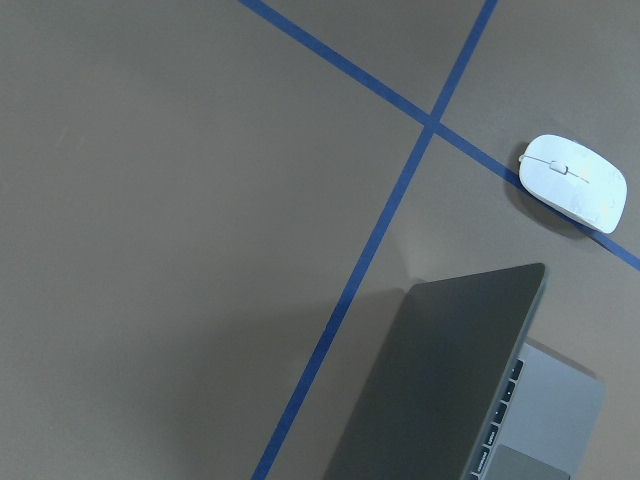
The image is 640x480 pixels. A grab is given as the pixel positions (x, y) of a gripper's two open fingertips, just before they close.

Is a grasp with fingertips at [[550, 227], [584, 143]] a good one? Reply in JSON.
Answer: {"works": true}

